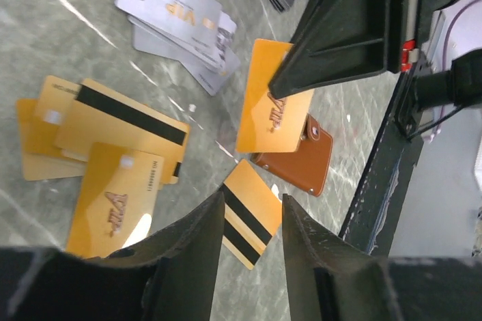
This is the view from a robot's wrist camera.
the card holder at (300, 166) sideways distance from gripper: Right 5cm
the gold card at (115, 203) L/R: Left
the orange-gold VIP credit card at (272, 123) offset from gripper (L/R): Right 1cm
